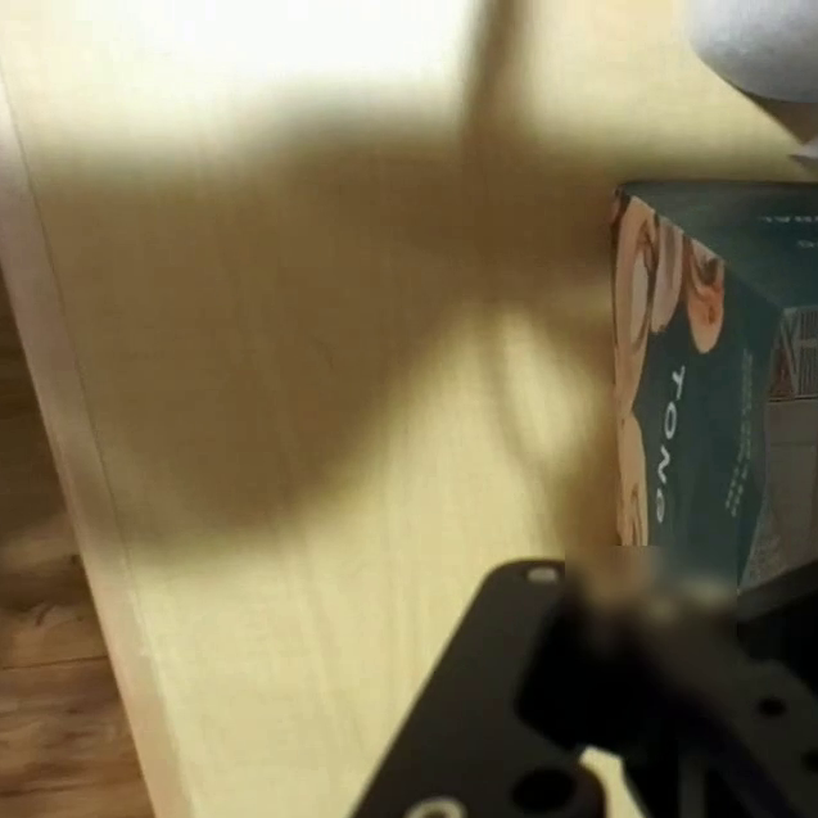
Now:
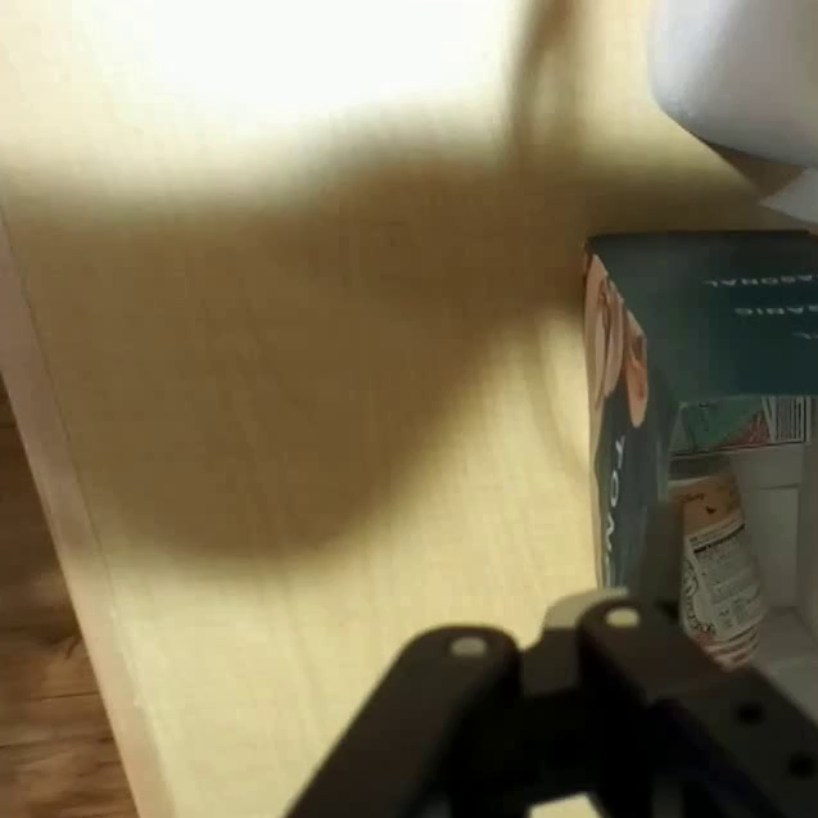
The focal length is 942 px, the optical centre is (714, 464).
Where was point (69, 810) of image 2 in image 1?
[37, 782]
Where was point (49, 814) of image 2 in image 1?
[15, 786]
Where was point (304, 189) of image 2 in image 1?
[332, 125]
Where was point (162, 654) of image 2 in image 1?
[171, 602]
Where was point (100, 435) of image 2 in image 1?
[114, 375]
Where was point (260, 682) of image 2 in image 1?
[271, 633]
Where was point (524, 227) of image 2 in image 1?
[554, 172]
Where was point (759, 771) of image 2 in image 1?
on the gripper
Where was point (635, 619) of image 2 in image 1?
on the gripper
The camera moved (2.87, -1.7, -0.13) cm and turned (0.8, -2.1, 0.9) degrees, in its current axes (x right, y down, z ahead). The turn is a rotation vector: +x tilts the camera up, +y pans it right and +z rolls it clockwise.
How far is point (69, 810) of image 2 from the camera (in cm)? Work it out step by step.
Same point in image 1: (37, 782)
Lens distortion: small
Without the rotation = (37, 782) rotated by (-0.8, 2.1, -0.9) degrees = (90, 799)
Disparity in x = 90 - 69 = 21 px
Pixels from centre = 90 - 714 = -624 px
Depth = (focal length × move right - pixels from centre × move ahead) / disparity = (942 × 2.87 - (-624) × (-0.13)) / 21 = (2703.54 - 81.12) / 21 = 2622.42 / 21 = 124.9 cm
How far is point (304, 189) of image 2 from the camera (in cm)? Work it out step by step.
Same point in image 1: (332, 125)
Lens distortion: small
Without the rotation = (332, 125) rotated by (-0.8, 2.1, -0.9) degrees = (368, 150)
Disparity in x = 368 - 304 = 64 px
Pixels from centre = 368 - 714 = -346 px
Depth = (focal length × move right - pixels from centre × move ahead) / disparity = (942 × 2.87 - (-346) × (-0.13)) / 64 = (2703.54 - 44.98) / 64 = 2658.56 / 64 = 41.5 cm
